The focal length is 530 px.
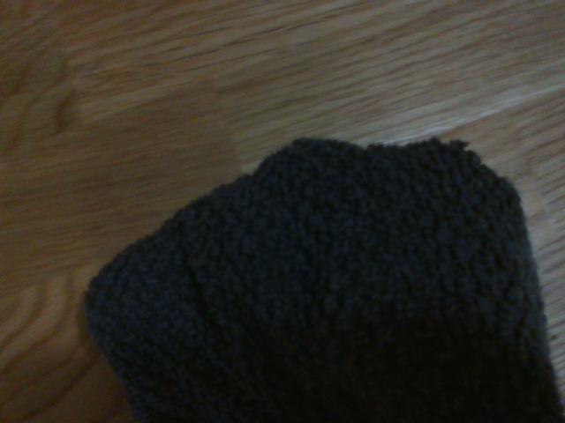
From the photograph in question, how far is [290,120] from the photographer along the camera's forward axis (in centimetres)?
19.2

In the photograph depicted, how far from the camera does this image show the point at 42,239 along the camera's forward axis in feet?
0.609

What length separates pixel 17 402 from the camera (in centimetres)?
17.6

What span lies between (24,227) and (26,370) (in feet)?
0.157

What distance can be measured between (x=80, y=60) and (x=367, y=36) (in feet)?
0.345

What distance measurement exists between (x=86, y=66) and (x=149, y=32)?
0.085 ft

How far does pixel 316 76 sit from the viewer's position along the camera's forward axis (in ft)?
0.640

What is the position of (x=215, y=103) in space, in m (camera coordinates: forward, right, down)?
(0.194, -0.025, -0.037)

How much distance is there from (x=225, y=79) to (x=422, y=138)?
0.074 metres

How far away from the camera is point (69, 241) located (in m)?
0.185

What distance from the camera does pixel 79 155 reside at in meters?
0.191

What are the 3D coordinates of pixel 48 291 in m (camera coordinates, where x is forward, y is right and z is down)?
(0.182, -0.079, 0.029)

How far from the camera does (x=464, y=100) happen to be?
0.632ft

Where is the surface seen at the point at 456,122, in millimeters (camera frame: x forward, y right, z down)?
(191, 61, -30)

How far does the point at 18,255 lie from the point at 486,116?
0.556 ft

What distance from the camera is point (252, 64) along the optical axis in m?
0.196

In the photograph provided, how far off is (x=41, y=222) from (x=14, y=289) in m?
0.024

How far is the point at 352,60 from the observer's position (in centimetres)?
19.6
